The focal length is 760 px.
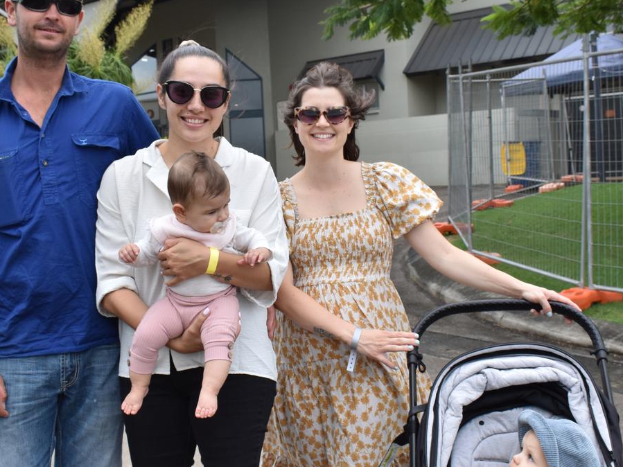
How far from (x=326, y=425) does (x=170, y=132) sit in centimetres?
129

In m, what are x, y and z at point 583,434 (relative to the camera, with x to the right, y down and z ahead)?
(0.80, 0.59, 2.25)

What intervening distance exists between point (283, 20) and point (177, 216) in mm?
21623

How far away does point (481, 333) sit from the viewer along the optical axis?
7.07 m

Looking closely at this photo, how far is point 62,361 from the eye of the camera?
235cm

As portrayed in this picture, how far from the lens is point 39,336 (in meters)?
2.32

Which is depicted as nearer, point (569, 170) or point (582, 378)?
point (582, 378)

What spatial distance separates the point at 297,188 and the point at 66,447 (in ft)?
4.28

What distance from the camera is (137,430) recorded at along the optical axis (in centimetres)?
227

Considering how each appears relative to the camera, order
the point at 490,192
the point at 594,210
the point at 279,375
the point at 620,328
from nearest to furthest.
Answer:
the point at 279,375
the point at 620,328
the point at 594,210
the point at 490,192

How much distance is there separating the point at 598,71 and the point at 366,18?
2305 millimetres

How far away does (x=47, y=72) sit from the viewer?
240 cm

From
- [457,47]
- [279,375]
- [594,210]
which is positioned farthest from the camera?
[457,47]

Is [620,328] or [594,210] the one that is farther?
[594,210]

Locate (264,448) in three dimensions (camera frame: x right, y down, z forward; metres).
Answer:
(-0.19, 0.89, 3.13)

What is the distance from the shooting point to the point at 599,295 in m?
7.46

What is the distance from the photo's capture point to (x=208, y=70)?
240 cm

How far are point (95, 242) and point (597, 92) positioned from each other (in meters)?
6.20

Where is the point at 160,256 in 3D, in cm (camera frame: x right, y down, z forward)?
(-44, 7, 221)

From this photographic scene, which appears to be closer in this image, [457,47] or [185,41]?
[185,41]

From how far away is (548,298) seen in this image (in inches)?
108

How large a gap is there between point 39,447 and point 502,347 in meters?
1.58

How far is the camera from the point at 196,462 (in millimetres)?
4561
